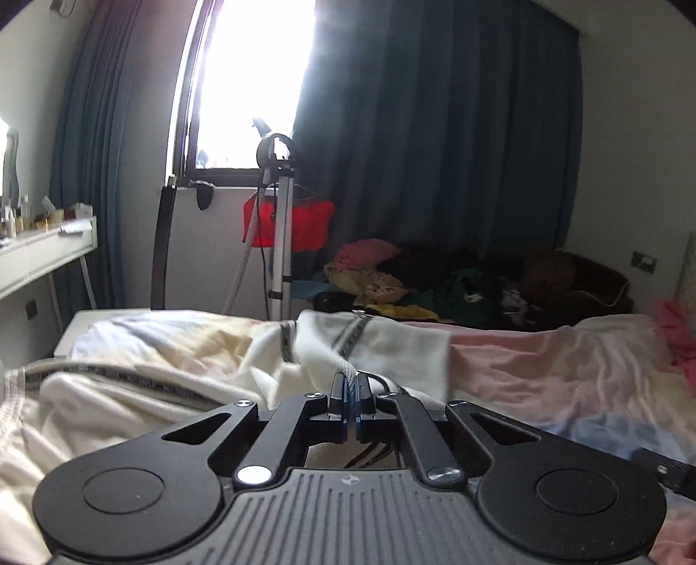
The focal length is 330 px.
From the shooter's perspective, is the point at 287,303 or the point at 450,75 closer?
the point at 287,303

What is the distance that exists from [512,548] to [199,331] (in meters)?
0.525

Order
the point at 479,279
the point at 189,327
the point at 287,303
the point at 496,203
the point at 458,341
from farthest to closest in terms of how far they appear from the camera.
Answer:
the point at 496,203 > the point at 479,279 > the point at 287,303 > the point at 458,341 > the point at 189,327

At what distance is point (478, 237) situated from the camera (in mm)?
1687

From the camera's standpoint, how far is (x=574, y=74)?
1.389m

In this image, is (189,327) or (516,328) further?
(516,328)

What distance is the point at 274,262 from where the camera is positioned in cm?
109.8

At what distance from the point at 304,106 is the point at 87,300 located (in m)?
1.517

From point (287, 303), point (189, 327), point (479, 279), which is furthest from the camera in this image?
point (479, 279)

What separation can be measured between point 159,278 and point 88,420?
0.683m

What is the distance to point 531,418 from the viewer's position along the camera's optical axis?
0.421 meters

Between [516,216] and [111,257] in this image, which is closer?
[111,257]

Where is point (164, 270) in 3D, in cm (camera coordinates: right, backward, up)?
(-56.2, -85.3, 10.3)

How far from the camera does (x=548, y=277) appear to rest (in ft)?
4.918

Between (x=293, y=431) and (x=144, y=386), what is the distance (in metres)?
0.350

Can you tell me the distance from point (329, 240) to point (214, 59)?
1238 millimetres

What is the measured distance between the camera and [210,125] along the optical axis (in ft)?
4.774

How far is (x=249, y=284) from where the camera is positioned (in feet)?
4.921

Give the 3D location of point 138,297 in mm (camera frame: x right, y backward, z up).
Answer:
(-1203, -1548, 40)

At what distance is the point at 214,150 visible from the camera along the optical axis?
1522 mm

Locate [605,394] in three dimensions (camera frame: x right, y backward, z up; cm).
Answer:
(50.5, -48.3, -18.0)

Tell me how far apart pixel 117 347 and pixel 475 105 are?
1831 millimetres

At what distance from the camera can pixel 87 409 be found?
26.6 cm
